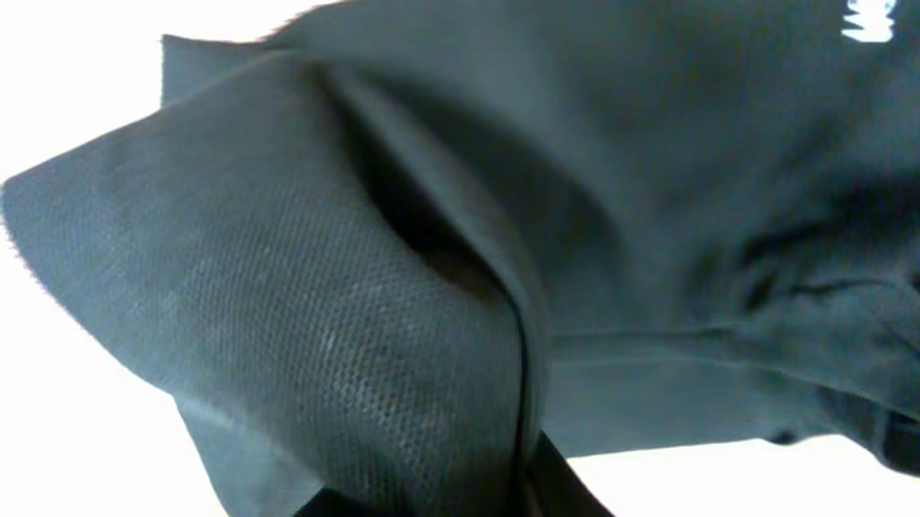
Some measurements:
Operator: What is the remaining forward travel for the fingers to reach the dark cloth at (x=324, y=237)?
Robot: 8 mm
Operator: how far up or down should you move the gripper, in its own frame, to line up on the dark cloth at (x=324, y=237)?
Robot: 38 mm up
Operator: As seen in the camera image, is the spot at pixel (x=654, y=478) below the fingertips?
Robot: yes
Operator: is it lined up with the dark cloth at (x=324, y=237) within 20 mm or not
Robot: no
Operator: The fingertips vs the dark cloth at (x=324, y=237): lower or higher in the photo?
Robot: lower
